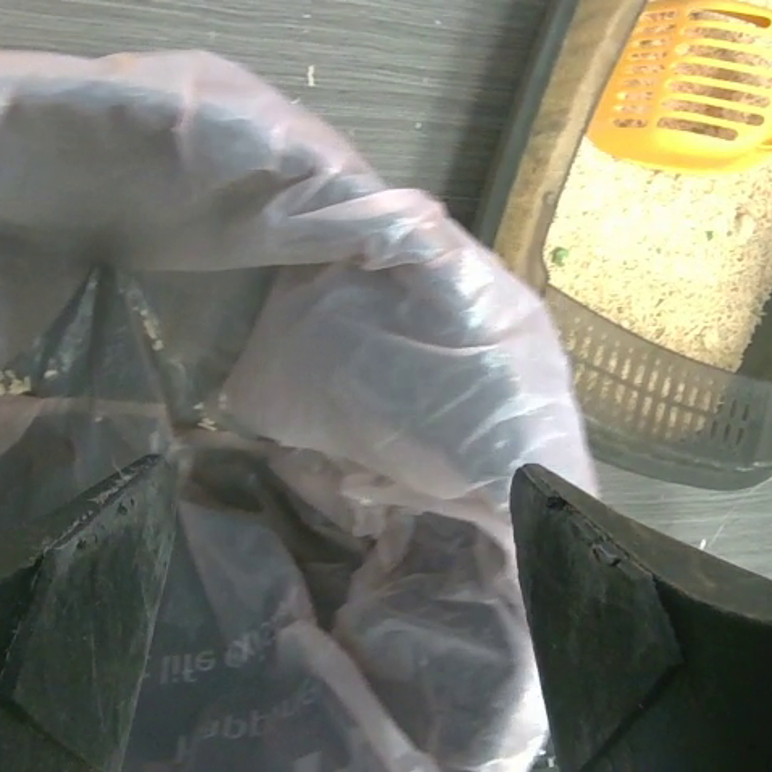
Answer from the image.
Considering only the image's vertical axis, the way the scoop at pixel 696,113 lies from the litter box at pixel 701,427 is up.
The gripper is, relative to the scoop at pixel 696,113 in this image, on the left.
Horizontally, the gripper falls on this side of the litter box at pixel 701,427 in the photo: left
